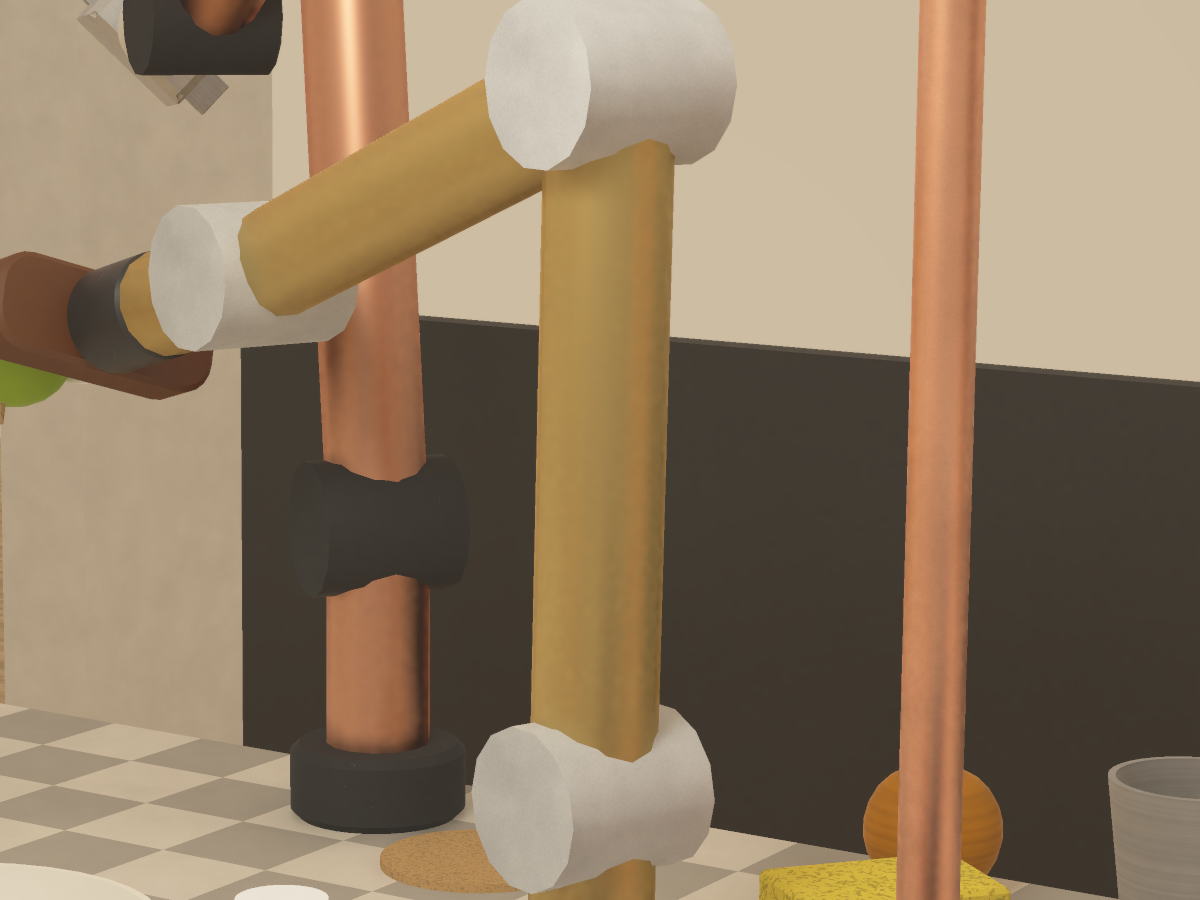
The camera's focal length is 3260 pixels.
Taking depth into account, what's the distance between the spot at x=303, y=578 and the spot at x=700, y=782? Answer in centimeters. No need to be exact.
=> approximately 36 centimeters
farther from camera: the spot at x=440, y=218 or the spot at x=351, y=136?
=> the spot at x=351, y=136
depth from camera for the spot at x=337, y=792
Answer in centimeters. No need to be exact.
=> approximately 150 centimeters
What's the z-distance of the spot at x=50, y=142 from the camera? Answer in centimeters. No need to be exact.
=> approximately 386 centimeters
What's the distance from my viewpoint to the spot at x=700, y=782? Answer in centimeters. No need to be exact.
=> approximately 122 centimeters
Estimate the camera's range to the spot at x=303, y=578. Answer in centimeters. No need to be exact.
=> approximately 152 centimeters
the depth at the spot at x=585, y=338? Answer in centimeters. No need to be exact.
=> approximately 117 centimeters
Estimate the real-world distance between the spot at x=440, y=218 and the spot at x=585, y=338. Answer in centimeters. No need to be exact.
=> approximately 11 centimeters
